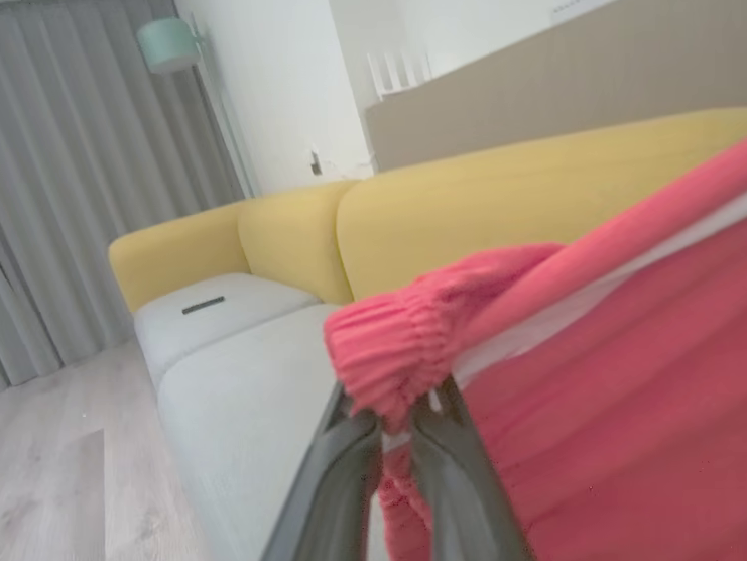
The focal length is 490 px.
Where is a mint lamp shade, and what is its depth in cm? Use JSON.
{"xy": [167, 42], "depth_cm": 257.5}
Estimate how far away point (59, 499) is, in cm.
148.7
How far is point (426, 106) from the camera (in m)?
1.417
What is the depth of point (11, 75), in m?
2.709
